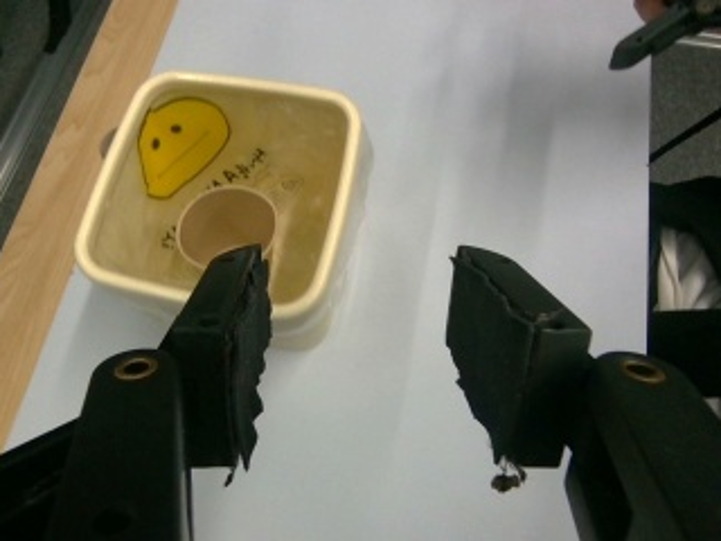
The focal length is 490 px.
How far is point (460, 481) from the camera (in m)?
0.370
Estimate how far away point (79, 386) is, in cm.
42.2
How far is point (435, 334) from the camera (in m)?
0.409
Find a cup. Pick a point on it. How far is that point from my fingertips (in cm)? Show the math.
Where the fingertips would meet: at (354, 303), depth ≈ 11.4 cm
Cup: at (228, 219), depth ≈ 38.9 cm
Ahead = object depth - fingertip depth = 38.9 - 11.4 = 27.5 cm
Right of the fingertips ≈ -7.7 cm
Down from the fingertips ≈ -4.8 cm
Total distance = √(ahead² + right² + down²) = √(27.5² + (-7.7)² + (-4.8)²) = 29.0 cm
